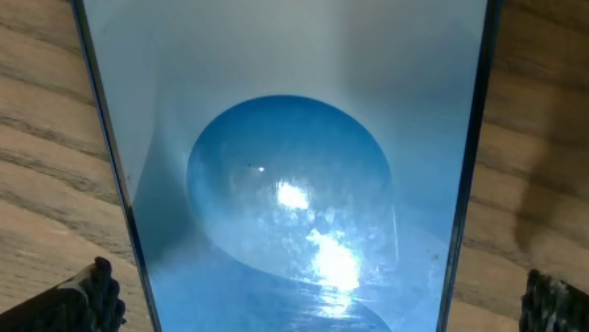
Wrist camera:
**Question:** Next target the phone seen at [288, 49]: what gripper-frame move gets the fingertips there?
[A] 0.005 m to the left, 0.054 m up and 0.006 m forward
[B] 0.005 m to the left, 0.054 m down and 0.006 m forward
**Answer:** A

